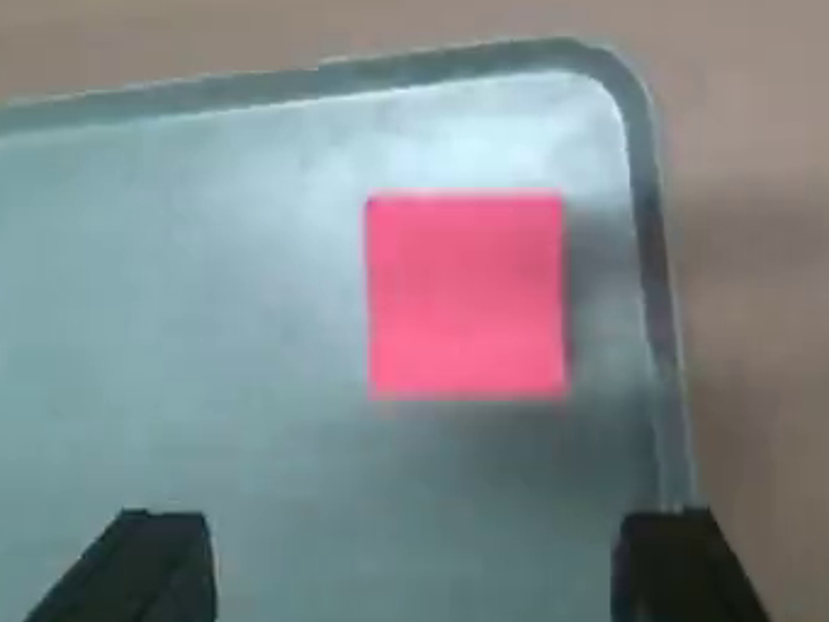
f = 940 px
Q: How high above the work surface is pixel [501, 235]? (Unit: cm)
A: 6.0 centimeters
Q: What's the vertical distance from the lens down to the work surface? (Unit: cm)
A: 33.6 centimeters
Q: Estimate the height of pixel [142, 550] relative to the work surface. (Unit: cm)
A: 22.0 centimeters
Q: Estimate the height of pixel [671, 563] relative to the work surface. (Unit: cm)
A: 21.5 centimeters
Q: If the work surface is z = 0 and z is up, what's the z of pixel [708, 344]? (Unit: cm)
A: 0.0 centimeters
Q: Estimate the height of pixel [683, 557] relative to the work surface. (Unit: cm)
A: 21.4 centimeters
